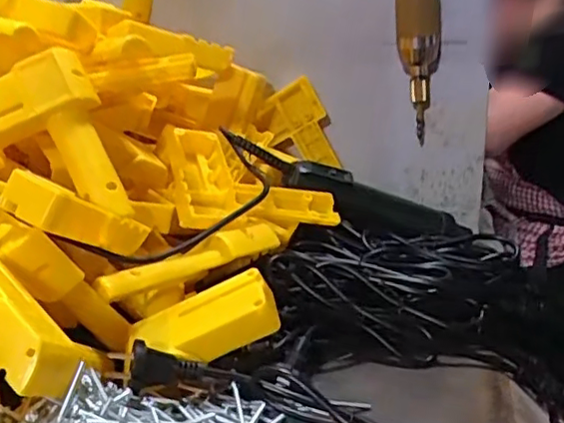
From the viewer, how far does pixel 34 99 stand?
46.3 centimetres

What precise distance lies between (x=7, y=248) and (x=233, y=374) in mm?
163

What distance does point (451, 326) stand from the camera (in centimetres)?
48.7

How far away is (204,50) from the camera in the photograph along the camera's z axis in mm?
598

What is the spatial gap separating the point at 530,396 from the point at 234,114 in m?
0.393

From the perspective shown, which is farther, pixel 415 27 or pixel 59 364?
pixel 415 27

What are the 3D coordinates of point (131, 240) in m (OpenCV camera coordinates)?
(-0.113, 0.022, 0.454)

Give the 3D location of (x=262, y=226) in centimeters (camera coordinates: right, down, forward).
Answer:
(-1.6, 1.2, 49.1)

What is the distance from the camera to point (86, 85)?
0.485 m

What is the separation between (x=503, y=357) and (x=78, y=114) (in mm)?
383

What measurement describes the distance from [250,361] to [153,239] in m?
0.190

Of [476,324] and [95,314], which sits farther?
[476,324]

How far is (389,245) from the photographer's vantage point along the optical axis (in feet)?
1.883

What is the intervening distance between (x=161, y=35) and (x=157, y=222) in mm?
200

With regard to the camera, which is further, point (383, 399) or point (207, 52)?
point (207, 52)

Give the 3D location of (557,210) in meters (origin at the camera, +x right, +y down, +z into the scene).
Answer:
(0.548, -0.003, 1.229)

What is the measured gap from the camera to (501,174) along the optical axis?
4.159 ft

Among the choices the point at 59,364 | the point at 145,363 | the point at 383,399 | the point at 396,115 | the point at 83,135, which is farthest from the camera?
the point at 396,115

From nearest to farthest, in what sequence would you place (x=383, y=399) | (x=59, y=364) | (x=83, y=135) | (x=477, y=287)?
(x=59, y=364), (x=383, y=399), (x=83, y=135), (x=477, y=287)

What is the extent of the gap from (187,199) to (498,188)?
949 mm

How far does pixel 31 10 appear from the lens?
49.2cm

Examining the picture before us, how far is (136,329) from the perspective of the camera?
42.8cm

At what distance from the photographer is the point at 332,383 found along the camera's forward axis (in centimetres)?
44.0
